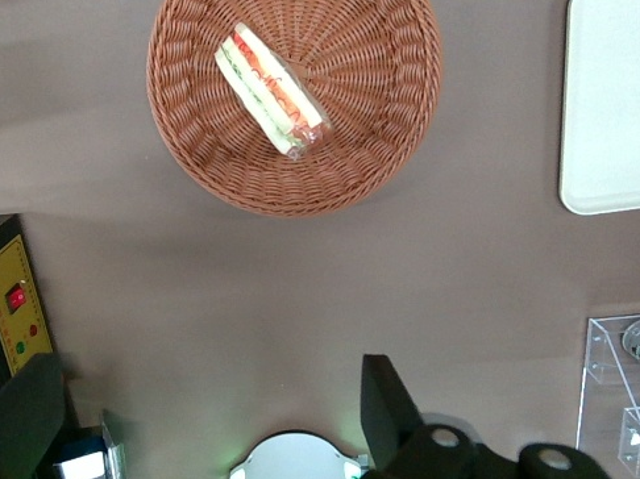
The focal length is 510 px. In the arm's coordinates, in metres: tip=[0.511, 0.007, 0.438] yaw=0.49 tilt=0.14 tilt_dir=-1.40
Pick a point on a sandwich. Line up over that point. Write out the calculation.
Sandwich: pixel (273, 88)
Spot straight below the gripper: (257, 134)
Gap right in the image ≈ 0.018 m
Gap up in the image ≈ 0.057 m
Image right, in the arm's axes = (cos(yaw), sin(yaw)) = (cos(0.49), sin(0.49)) = (0.882, 0.471)
Image up, in the arm's axes = (-sin(yaw), cos(yaw)) = (-0.471, 0.882)
Move = gap right · image right + gap up · image up = 0.018 · (0.882, 0.471) + 0.057 · (-0.471, 0.882) = (-0.011, 0.059) m
New position = tip + move = (0.511, 0.007) + (-0.011, 0.059) = (0.500, 0.066) m
Distance to move = √((-0.011)² + 0.059²) = 0.060 m
Lined up before moving (within 0.02 m)? 0.060 ≥ 0.02, so no
